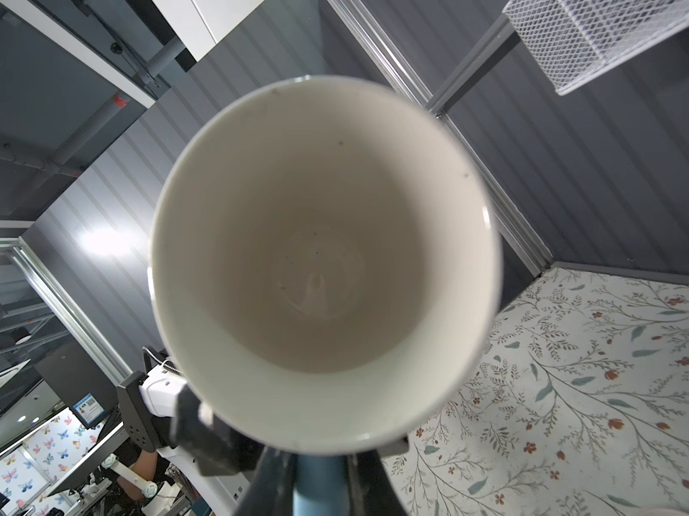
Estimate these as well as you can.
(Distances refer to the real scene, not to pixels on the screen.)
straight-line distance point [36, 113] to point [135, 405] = 244.3 cm.
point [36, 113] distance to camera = 170.8 cm.
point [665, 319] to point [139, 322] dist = 100.7 cm.
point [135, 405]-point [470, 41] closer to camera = Point [135, 405].
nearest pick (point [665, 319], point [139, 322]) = Point [665, 319].
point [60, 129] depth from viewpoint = 181.8 cm.
